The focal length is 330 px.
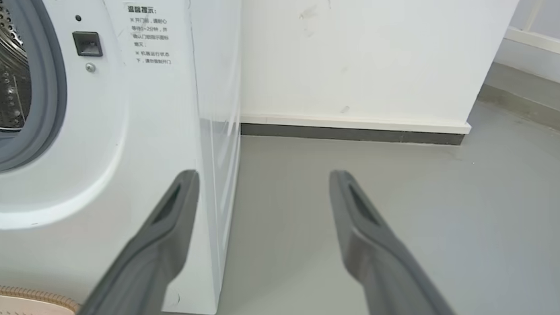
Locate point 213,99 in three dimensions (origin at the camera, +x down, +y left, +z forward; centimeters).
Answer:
(-7.0, 8.1, 40.2)

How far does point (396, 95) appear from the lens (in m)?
0.947

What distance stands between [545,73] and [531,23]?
0.201 m

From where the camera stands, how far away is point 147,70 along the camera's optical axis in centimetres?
28.9

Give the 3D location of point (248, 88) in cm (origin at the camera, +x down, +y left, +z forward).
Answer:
(-19.6, 9.2, 94.4)

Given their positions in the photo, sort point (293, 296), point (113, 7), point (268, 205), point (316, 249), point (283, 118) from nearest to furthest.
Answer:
1. point (113, 7)
2. point (293, 296)
3. point (316, 249)
4. point (268, 205)
5. point (283, 118)

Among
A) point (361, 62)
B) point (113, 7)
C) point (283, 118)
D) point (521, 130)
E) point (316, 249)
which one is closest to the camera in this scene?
point (113, 7)

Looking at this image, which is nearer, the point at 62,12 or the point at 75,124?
the point at 62,12

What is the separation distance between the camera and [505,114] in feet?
3.982

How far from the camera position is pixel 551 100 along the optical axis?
1197mm

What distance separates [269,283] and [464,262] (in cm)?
40.8

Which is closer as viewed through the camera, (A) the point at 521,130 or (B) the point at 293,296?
(B) the point at 293,296

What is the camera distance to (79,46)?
0.966 feet

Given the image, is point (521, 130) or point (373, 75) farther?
point (521, 130)

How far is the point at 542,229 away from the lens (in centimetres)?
78.8

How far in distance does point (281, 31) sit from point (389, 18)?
0.261 m

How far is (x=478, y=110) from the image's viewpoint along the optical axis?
1231 millimetres

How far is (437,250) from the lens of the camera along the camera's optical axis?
73.0cm

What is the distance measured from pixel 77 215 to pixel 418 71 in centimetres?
85.0

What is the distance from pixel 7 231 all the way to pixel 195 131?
1.077ft

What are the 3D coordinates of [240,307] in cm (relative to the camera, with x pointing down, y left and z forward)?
(27.3, 7.2, 60.1)

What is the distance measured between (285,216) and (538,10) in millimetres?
1277

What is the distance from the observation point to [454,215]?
81.1 cm
